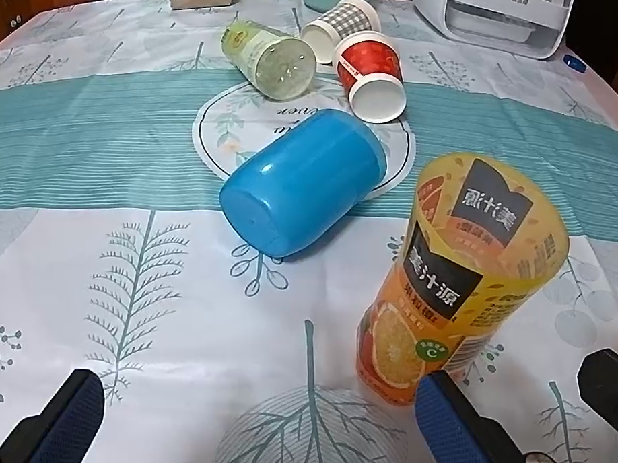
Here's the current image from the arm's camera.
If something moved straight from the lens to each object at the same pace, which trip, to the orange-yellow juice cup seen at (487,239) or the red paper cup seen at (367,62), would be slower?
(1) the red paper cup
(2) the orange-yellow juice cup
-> (1)
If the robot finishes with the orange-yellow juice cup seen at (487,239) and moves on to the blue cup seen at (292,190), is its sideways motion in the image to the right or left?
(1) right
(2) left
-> (2)
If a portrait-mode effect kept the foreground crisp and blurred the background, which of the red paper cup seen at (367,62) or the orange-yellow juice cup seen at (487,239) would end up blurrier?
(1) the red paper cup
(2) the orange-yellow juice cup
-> (1)
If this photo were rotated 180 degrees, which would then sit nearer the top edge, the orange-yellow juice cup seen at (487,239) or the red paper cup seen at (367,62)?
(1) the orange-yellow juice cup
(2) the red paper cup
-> (1)
